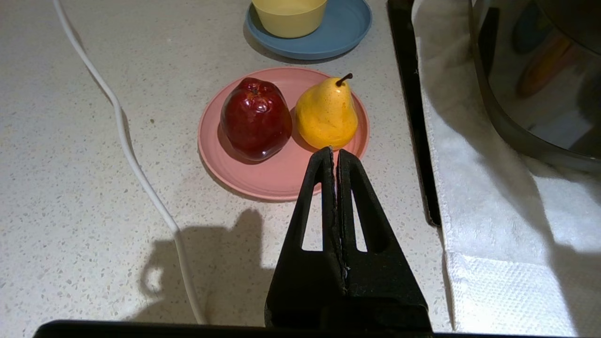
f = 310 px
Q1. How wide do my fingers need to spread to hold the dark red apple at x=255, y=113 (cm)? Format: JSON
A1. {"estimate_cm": 6.6}

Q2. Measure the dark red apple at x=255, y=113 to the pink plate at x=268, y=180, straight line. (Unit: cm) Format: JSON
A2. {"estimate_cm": 7.7}

